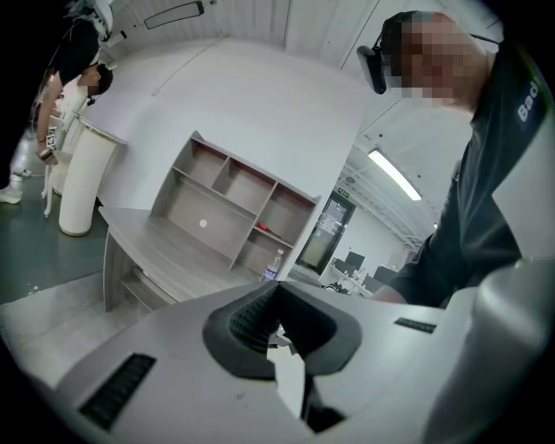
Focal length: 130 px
[request] Which of the spot at pixel <365, 285> and the spot at pixel <249, 151> is at the greater distance from the camera?
[reply] the spot at pixel <365, 285>
[request] Tell me the distance from the viewpoint to the spot at pixel <384, 210>.
[reply] 3101 millimetres
[request] Tell me how far into the scene the spot at pixel <168, 239> sits, measured from the camera.
[reply] 537 millimetres
[request] How far from the camera would you say the spot at pixel <309, 108> is?
[reply] 785 millimetres
[request] Need the camera-distance difference: the spot at pixel <373, 259> minus the spot at pixel <297, 98>.
[reply] 2872 millimetres
[request] Measure how far the spot at pixel <365, 285> and the spot at pixel <384, 210> are from each other.
[reply] 2282 millimetres
